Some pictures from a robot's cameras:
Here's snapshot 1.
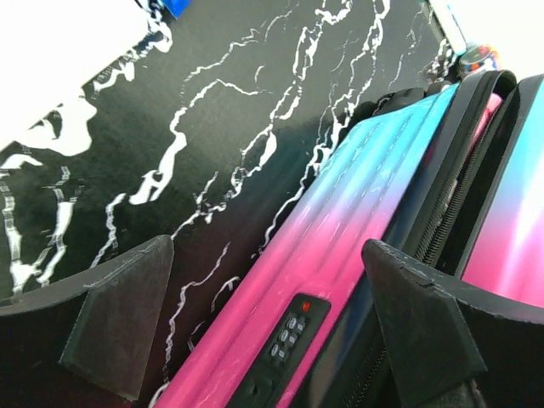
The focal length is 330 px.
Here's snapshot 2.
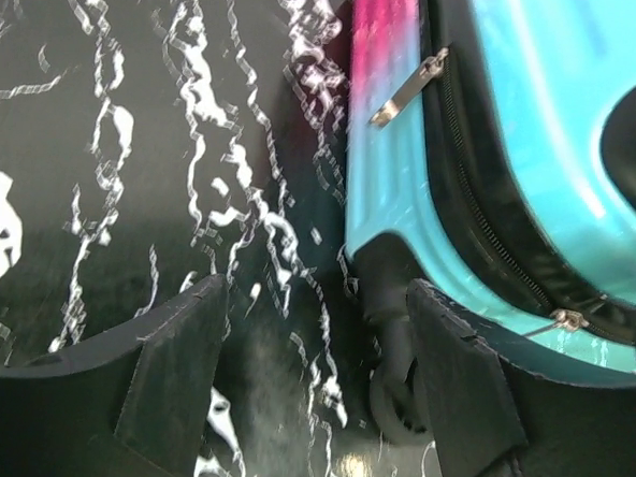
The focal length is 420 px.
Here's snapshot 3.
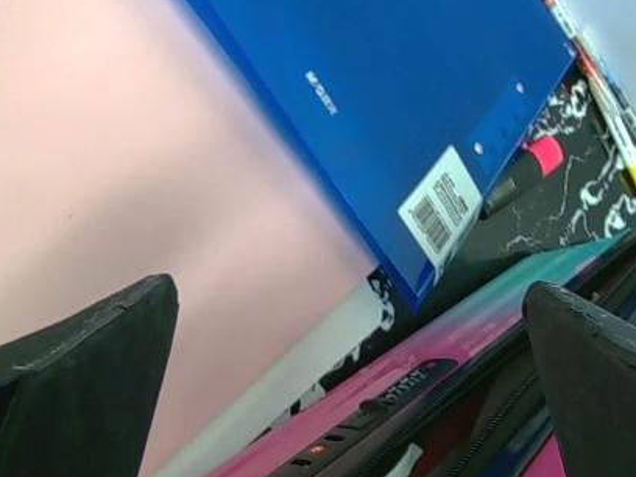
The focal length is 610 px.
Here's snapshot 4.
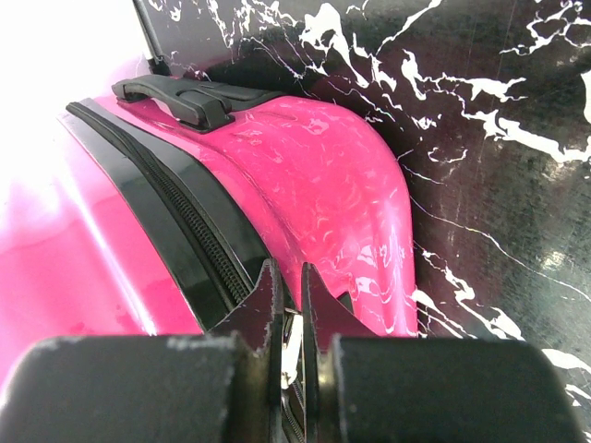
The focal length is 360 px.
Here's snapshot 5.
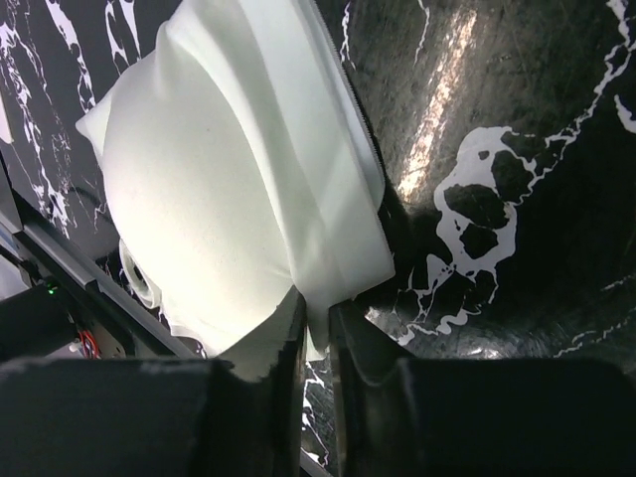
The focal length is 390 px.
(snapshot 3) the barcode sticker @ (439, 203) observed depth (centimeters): 35.4
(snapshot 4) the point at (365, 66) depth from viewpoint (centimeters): 19.2
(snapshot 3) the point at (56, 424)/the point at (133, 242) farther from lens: point at (133, 242)
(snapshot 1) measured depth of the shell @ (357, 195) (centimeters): 21.8
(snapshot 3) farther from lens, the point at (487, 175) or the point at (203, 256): point at (487, 175)
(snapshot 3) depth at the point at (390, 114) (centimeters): 34.5
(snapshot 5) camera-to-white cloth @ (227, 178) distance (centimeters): 13.3
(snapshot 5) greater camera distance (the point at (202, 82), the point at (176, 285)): point at (176, 285)
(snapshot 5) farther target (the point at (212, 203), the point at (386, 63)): point at (212, 203)
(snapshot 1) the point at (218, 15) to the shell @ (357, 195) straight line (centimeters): 15.2
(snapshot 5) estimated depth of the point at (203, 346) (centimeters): 22.3
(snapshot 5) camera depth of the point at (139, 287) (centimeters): 25.0
